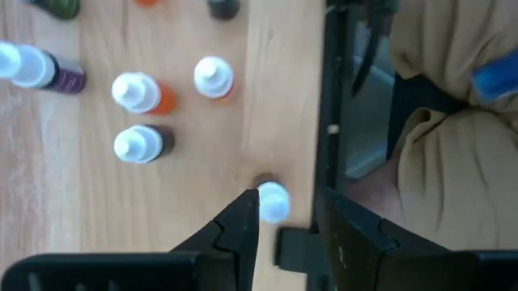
Q: Is the robot hand farther left than the green bottle?
Options: Yes | No
A: No
Q: Does the white cap at column 213, row 69 need to move down or up in the image so that it reaches the green bottle?
Options: down | up
A: up
Q: If the camera-carrying gripper advances 3 cm, do the fingertips travel past the point even with the green bottle?
Options: Yes | No
A: No
Q: Which way should the gripper move sideways to line up with the white cap at column 213, row 69, left or right?
Options: right | left
A: left
Q: Is advancing the gripper 3 cm too little to take its fingertips up to the white cap at column 213, row 69?
Options: No | Yes
A: No
